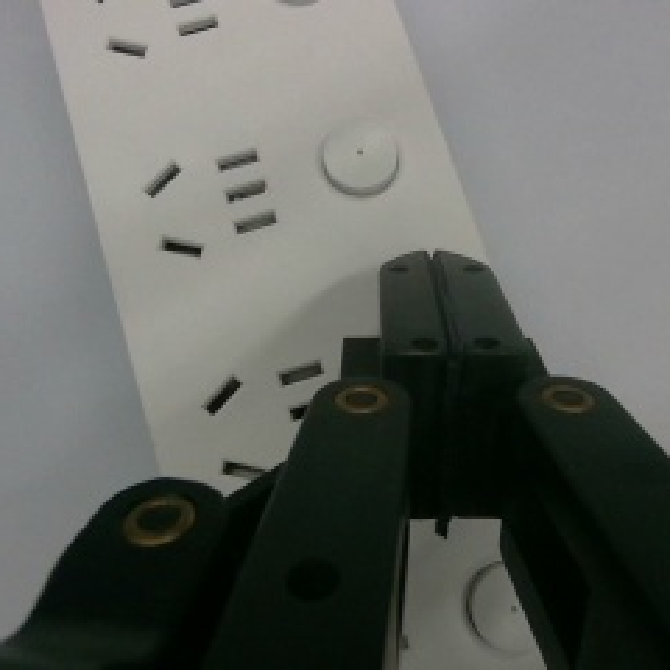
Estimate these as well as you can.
### Suppose two copies of the strip slid sideways at the same speed in opposite directions. Which way, right or left, is the one that exits the photo last going?
right

### Shifting the round button @ <358, 157> which way, left or right in the camera view, would widen the horizontal gap between it and the strip?
right

